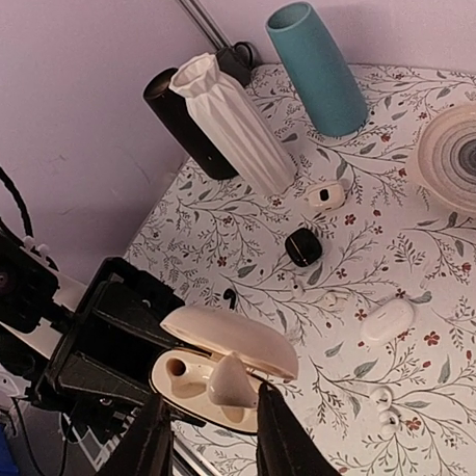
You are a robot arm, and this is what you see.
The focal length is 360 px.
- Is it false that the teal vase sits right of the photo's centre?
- no
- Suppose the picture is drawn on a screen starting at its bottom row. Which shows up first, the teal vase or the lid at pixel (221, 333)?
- the lid
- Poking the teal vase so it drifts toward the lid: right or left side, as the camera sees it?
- right
